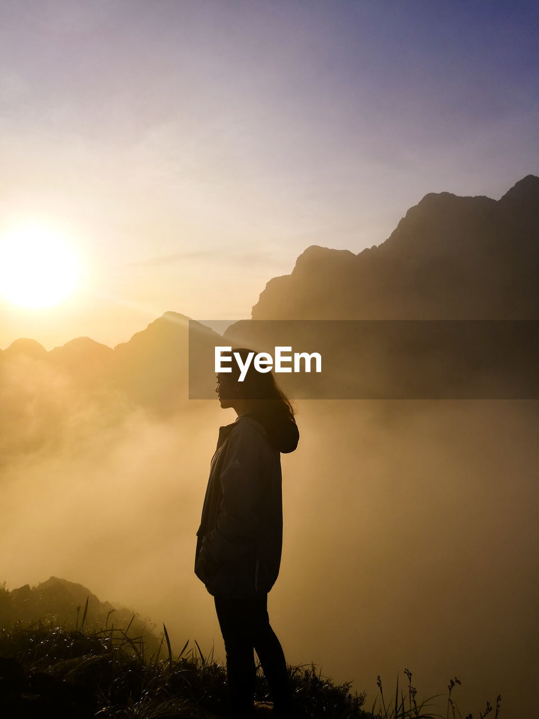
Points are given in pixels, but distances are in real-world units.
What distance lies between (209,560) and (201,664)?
2229 millimetres

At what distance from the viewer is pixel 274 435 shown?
3006mm

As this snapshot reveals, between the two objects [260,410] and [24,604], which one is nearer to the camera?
[260,410]

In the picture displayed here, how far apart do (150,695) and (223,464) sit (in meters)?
2.01

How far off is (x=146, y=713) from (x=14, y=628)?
98.4 inches

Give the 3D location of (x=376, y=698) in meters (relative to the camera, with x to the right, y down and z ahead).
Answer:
(0.95, 2.99, 4.20)

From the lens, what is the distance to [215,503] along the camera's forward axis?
9.74 feet

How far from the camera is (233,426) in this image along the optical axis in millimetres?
2988

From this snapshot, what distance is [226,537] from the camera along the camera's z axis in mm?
2740

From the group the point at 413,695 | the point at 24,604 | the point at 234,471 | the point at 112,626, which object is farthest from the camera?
the point at 24,604

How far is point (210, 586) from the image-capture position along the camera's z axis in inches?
108

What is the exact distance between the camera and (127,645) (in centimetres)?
433

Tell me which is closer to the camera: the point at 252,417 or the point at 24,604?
the point at 252,417

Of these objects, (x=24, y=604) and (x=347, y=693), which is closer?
(x=347, y=693)

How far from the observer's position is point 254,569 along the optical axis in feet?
9.22

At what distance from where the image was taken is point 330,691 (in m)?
4.23

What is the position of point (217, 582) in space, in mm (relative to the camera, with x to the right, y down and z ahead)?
(-305, 1294, 2760)

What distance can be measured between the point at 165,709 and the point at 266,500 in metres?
1.56

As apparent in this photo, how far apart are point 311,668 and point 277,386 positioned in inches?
119

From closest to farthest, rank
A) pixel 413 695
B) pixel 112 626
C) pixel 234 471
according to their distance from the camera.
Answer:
pixel 234 471 < pixel 413 695 < pixel 112 626

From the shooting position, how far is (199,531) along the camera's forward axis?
9.55ft

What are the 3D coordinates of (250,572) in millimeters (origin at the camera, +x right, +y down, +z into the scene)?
(-111, 1255, 2795)

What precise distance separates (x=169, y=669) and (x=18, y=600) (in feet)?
71.6
